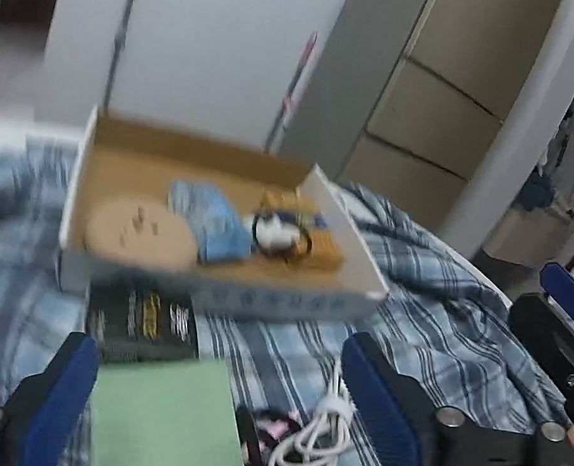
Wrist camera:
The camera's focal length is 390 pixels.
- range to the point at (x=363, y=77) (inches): 43.8
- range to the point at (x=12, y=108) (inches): 69.3
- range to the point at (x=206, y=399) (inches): 6.8
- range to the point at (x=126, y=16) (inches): 41.5
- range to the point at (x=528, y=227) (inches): 68.8
